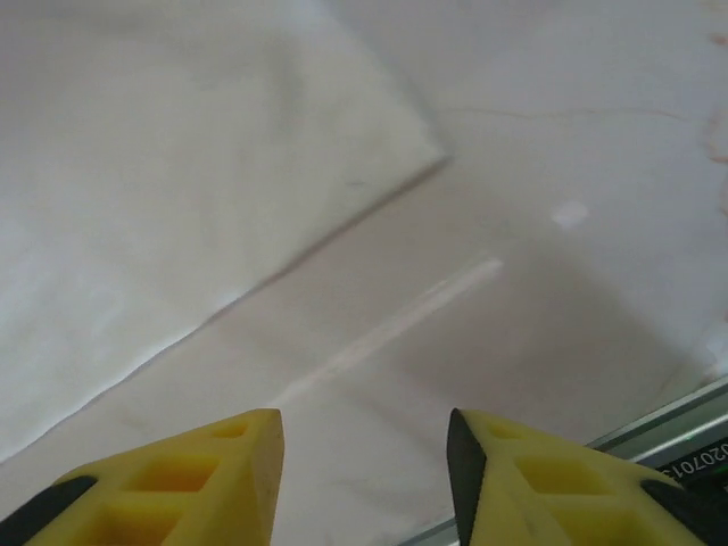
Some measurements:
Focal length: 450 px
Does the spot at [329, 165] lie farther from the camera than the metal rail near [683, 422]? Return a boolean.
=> False
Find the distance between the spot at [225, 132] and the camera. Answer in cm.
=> 14.4
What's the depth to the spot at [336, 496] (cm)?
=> 19.9
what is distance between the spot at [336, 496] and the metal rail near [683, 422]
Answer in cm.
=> 14.7
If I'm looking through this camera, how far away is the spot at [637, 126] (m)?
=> 0.137
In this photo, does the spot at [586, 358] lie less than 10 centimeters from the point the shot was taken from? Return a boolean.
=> False
